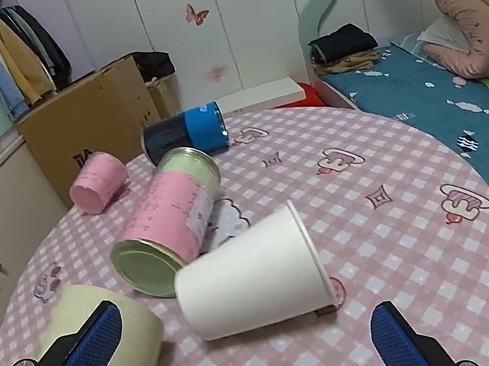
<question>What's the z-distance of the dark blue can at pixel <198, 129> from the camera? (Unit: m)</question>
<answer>0.390 m</answer>
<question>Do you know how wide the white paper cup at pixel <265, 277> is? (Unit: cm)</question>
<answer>5.5 cm</answer>
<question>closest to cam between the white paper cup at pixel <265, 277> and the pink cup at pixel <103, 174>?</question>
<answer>The white paper cup</answer>
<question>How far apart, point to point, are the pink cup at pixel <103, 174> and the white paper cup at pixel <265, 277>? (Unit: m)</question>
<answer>0.314 m</answer>
